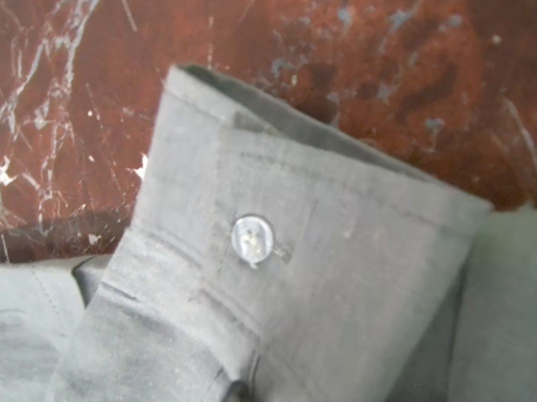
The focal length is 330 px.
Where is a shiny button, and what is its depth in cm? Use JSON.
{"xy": [251, 237], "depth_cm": 9.3}
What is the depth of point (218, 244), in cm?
10.0
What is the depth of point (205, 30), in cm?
11.6
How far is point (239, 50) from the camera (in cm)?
11.2
